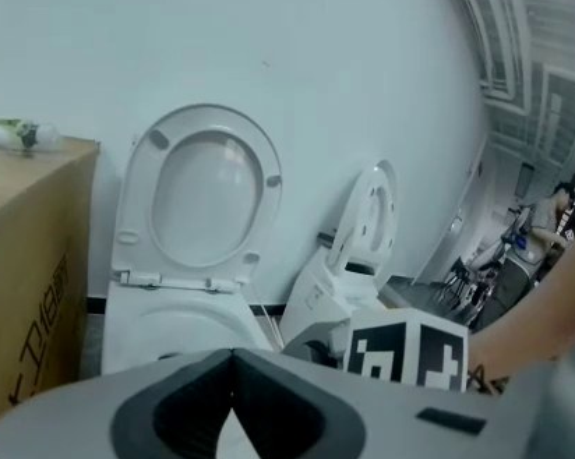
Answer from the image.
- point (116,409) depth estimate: 4 cm.
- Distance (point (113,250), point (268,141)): 39 cm.
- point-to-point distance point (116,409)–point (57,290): 41 cm.
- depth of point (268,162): 46 cm.
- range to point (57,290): 22 cm.
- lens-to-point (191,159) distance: 37 cm.
